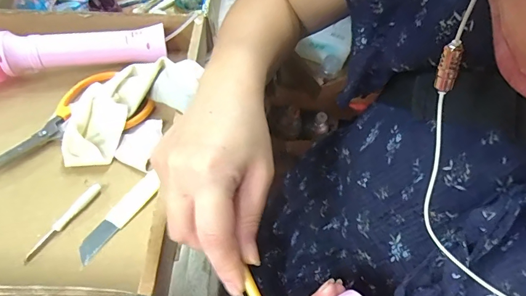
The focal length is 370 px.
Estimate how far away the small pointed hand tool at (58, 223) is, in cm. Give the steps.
Opposite edges: (100, 184), (23, 261)
Physical span across the line of sight: about 9.8 cm
Apparent span = sqrt((100 - 23)^2 + (261 - 184)^2) = 109 px
Distance from the camera = focal length * physical span / apparent span = 370 * 9.8 / 109 = 33.3 cm
